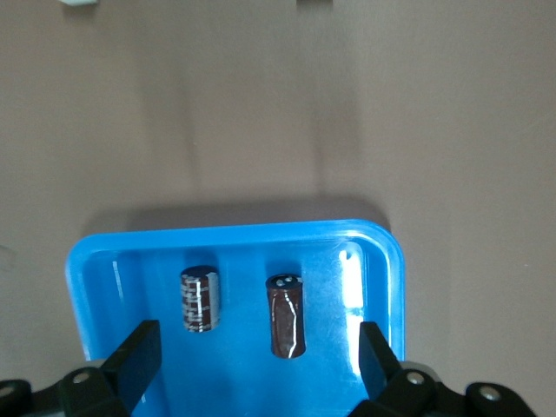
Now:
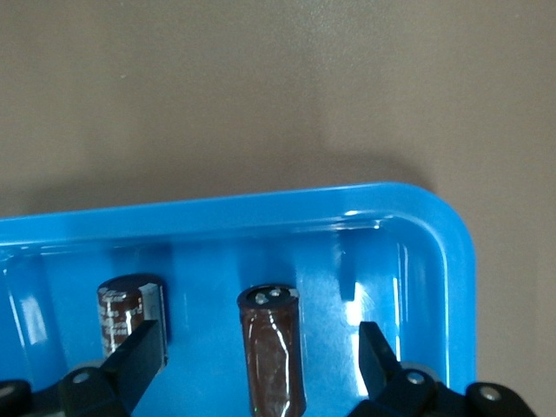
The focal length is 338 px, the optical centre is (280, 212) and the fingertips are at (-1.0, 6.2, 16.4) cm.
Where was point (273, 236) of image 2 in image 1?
[287, 246]
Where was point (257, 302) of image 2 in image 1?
[277, 285]
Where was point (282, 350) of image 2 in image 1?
[292, 314]
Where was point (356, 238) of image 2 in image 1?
[339, 248]
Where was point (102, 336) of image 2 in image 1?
[183, 303]
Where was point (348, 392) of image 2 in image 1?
[333, 342]
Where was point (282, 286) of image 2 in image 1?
[293, 275]
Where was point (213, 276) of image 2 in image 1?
[249, 268]
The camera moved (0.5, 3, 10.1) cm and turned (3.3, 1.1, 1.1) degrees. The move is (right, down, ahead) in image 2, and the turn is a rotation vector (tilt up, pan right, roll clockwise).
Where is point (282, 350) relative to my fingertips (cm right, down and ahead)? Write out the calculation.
Same point in image 1: (292, 314)
Lens distortion: small
With the camera's turn undone = (292, 314) rotated by (-3.3, -1.1, -1.1) degrees = (288, 335)
Disparity in y = 335 - 350 = -15 px
Pixels from centre = 335 - 212 = 123 px
Depth = (focal length * move down - pixels from centre * move ahead) / disparity = (338 * 3 - 123 * 10.1) / (-15) = (1014 - 1242.3) / (-15) = -228.3 / (-15) = 15.2 cm
Right of the camera = (x - centre x) * depth / focal length = (282 - 280) * 15.2 / 338 = 0.1 cm
Down from the camera = (y - centre y) * depth / focal length = (350 - 212) * 15.2 / 338 = 6.2 cm
From the fingertips = (right, down, depth) - fingertips = (0.1, 6.2, 15.2) - (-1.0, 6.2, 16.4) = (1.1, 0.0, -1.2) cm
Would the fingertips close on that exact spot? yes
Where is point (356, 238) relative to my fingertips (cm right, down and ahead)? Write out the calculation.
Same point in image 1: (339, 248)
Lens distortion: small
With the camera's turn undone = (339, 248) rotated by (-3.3, -1.1, -1.1) degrees = (334, 267)
Disparity in y = 267 - 238 = 29 px
Pixels from centre = 267 - 212 = 55 px
Depth = (focal length * move down - pixels from centre * move ahead) / disparity = (338 * 3 - 55 * 10.1) / 29 = (1014 - 555.5) / 29 = 458.5 / 29 = 15.8 cm
Right of the camera = (x - centre x) * depth / focal length = (356 - 280) * 15.8 / 338 = 3.6 cm
Down from the camera = (y - centre y) * depth / focal length = (238 - 212) * 15.8 / 338 = 1.2 cm
From the fingertips = (right, down, depth) - fingertips = (3.6, 1.2, 15.8) - (-1.0, 6.2, 16.4) = (4.6, -5.0, -0.6) cm
Would the fingertips close on that exact spot? no
